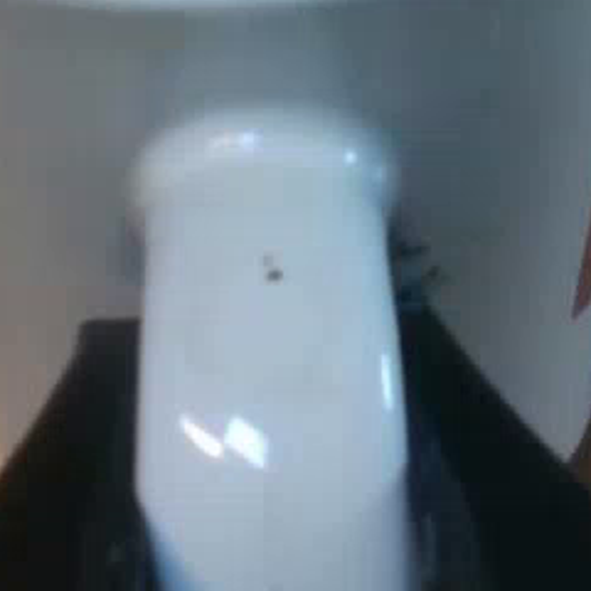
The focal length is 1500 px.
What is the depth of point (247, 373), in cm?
8.9
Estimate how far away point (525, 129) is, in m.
0.117
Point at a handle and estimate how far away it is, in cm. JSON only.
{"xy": [269, 417], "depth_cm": 8.7}
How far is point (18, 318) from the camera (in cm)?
13.4
